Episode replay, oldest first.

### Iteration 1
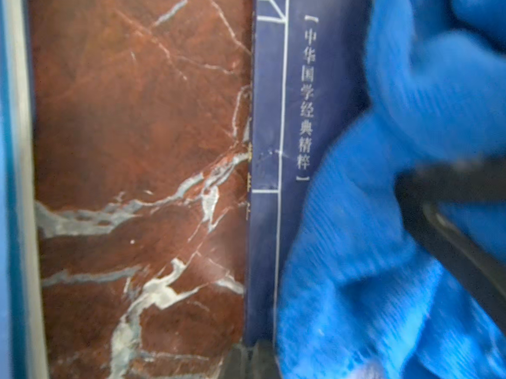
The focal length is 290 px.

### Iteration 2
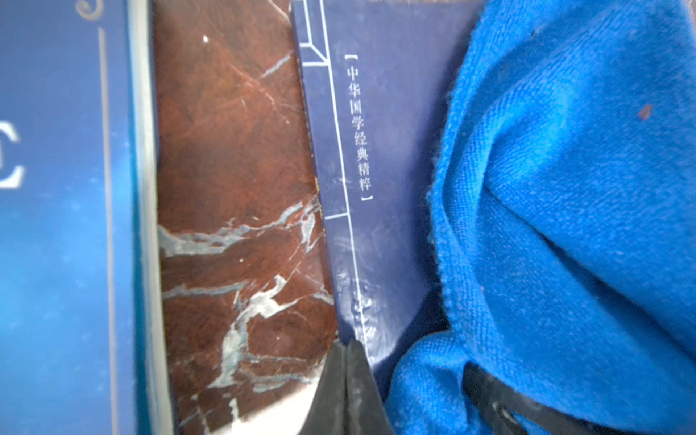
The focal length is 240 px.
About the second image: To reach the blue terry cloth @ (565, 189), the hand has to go right.
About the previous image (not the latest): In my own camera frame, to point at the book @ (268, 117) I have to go up.
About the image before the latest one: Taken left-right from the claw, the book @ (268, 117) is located 6 mm right.
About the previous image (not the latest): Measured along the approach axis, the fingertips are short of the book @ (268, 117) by 34 mm.
